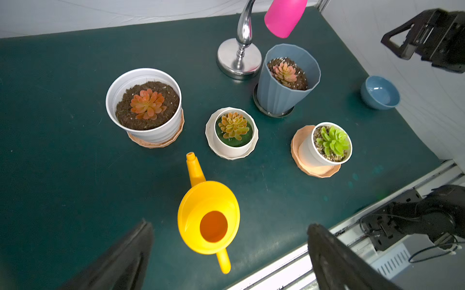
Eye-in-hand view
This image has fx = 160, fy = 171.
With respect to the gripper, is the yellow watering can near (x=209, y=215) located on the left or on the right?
Left
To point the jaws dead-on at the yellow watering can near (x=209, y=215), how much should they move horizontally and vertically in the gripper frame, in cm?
Left: 3.2 centimetres / down: 12.1 centimetres
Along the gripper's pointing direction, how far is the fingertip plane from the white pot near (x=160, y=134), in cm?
21.7 centimetres
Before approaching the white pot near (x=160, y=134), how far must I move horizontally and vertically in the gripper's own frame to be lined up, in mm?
Left: 131 millimetres / down: 40 millimetres
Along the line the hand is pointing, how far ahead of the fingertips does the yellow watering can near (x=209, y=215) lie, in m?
0.112 metres
